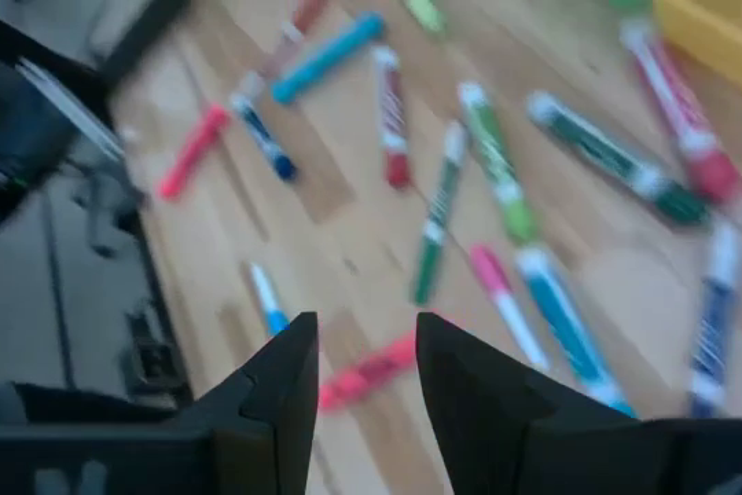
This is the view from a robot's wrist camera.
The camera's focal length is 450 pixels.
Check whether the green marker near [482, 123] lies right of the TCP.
Yes
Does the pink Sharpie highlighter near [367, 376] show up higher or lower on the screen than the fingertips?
The pink Sharpie highlighter near [367, 376] is lower in the photo.
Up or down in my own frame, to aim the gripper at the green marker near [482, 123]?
Shift up.
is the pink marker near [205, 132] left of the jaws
Yes
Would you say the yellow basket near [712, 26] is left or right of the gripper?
Right, no doubt.
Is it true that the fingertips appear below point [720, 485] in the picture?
No.
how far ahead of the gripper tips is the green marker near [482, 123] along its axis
22 centimeters more.
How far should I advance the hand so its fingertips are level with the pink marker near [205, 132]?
Something like 40 centimeters.
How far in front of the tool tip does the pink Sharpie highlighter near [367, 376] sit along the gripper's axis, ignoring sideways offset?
About 16 centimeters, forward only.
